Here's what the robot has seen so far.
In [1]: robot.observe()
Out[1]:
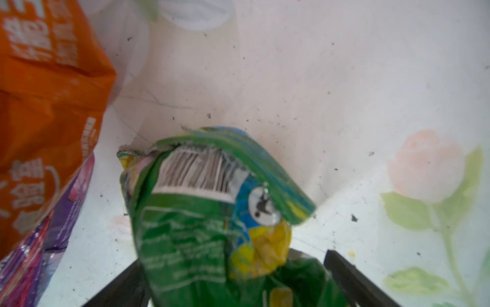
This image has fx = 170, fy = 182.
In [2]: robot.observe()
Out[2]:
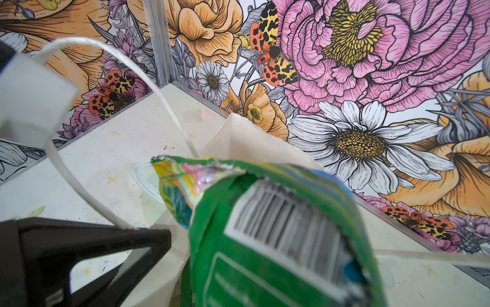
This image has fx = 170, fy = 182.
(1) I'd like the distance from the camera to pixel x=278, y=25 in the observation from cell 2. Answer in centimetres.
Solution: Approx. 36.0 cm.
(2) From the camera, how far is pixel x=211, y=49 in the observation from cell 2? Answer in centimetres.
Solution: Approx. 48.6 cm.
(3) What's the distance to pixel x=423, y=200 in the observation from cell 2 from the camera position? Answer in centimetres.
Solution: Approx. 41.9 cm.
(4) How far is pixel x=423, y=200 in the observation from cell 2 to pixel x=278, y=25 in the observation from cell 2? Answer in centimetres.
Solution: Approx. 51.6 cm.
